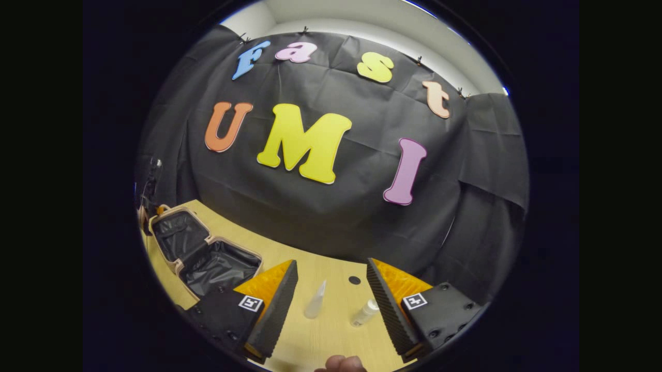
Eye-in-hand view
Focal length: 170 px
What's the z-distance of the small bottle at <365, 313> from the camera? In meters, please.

Looks like 0.345 meters.

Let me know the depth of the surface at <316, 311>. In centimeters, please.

The surface at <316, 311> sits about 37.9 centimeters away.

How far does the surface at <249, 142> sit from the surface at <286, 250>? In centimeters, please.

Best guess: 62.6 centimeters.

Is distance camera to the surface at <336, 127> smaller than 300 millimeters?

No.

